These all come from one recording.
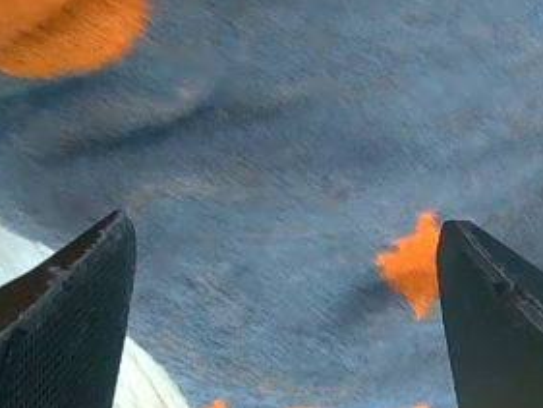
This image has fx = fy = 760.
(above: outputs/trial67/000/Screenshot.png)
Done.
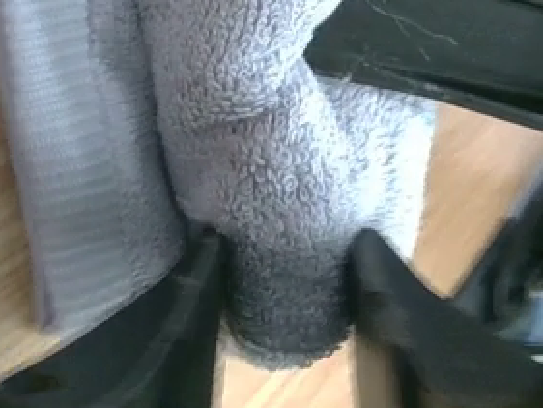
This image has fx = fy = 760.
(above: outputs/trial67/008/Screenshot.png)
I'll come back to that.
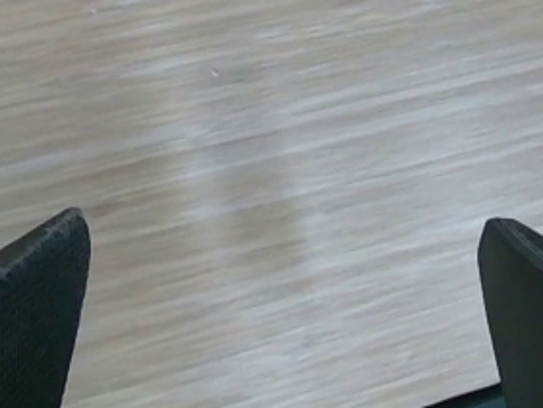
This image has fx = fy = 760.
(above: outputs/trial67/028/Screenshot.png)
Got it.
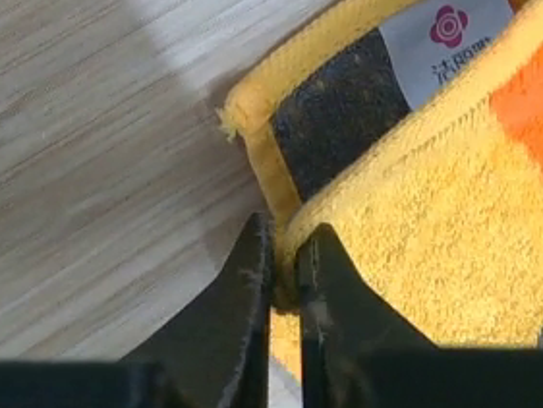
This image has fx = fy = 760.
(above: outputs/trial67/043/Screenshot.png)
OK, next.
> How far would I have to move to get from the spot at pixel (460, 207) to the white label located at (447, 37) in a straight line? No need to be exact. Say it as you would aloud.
Four centimetres.
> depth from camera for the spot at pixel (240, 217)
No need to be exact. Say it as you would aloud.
Sixteen centimetres.
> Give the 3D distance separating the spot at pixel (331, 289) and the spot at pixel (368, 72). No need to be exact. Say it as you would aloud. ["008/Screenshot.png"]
Four centimetres.
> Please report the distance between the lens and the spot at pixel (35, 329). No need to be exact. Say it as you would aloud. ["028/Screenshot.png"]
Twelve centimetres.
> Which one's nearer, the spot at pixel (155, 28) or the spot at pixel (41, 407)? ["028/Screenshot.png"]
The spot at pixel (41, 407).
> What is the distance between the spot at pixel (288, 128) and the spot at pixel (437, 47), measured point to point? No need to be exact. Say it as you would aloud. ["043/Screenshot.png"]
Four centimetres.
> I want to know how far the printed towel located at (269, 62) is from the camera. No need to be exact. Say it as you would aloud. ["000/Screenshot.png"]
Nineteen centimetres.
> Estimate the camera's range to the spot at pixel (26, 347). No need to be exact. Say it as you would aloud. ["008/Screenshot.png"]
Fifteen centimetres.
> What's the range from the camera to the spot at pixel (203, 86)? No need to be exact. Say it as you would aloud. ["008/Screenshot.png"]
Thirteen centimetres.
